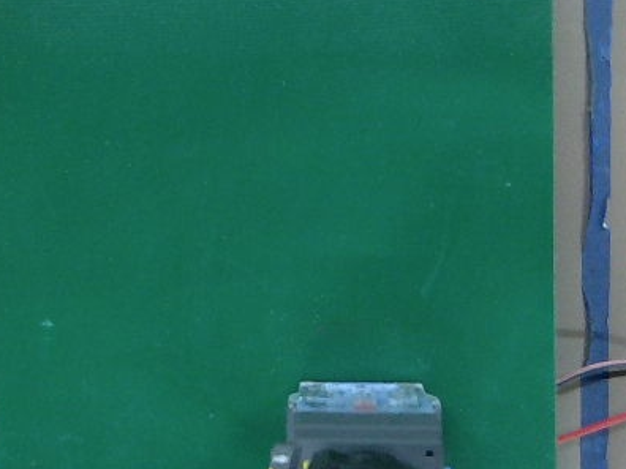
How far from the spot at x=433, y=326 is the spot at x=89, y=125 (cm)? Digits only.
9.9
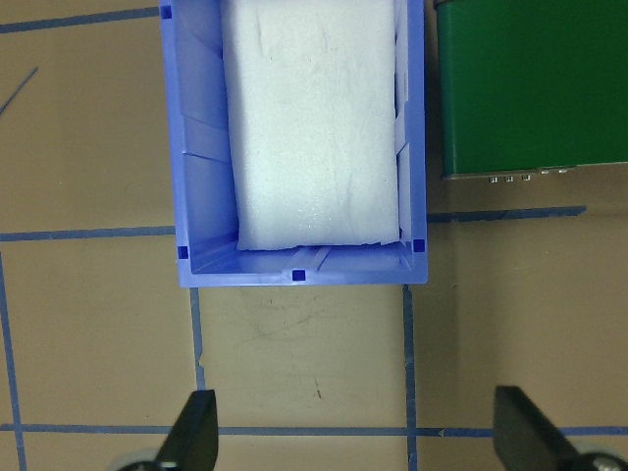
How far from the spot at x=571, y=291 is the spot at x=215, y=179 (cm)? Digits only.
38.2
